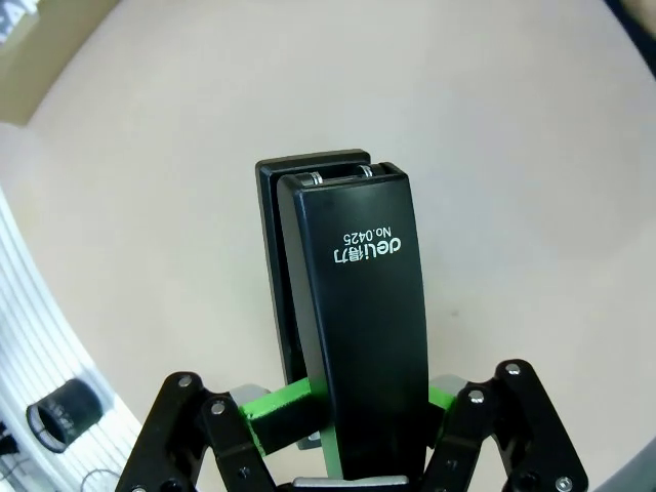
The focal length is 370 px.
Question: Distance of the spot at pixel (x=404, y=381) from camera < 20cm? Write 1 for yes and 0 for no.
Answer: 1

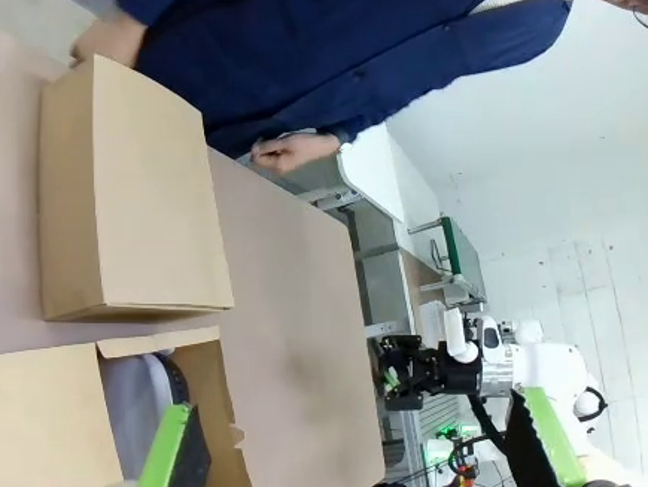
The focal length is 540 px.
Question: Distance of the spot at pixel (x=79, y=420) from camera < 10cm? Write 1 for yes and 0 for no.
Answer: 0

